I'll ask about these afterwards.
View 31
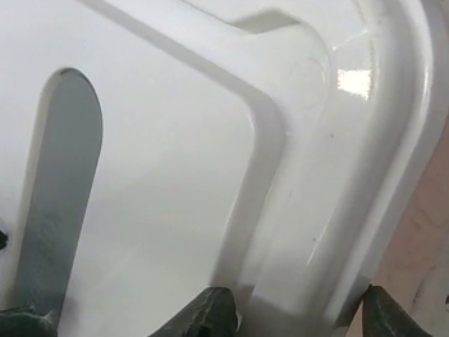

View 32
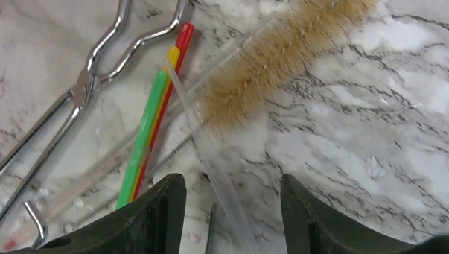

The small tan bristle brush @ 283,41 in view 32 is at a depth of 151mm.
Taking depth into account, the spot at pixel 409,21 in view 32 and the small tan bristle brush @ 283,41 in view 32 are 56mm apart.
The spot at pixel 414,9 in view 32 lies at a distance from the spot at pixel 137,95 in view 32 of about 136mm.
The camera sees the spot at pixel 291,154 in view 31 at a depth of 131mm.
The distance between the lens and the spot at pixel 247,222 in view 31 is 139mm.
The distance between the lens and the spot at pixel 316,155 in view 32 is 156mm.
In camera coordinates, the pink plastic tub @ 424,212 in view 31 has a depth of 261mm.
